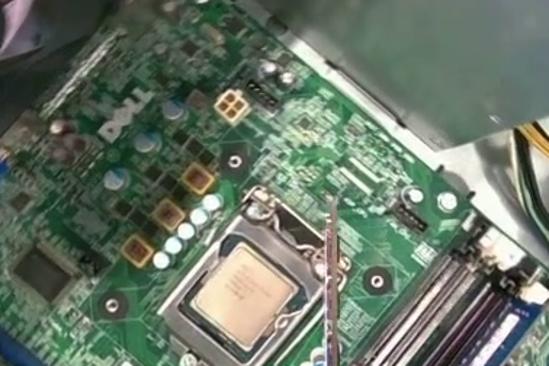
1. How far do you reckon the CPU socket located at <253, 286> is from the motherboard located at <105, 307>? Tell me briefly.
Close to 60 millimetres.
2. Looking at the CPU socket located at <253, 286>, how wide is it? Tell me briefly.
Approximately 47 millimetres.
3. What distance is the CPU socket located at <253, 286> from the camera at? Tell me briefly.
Approximately 225 millimetres.
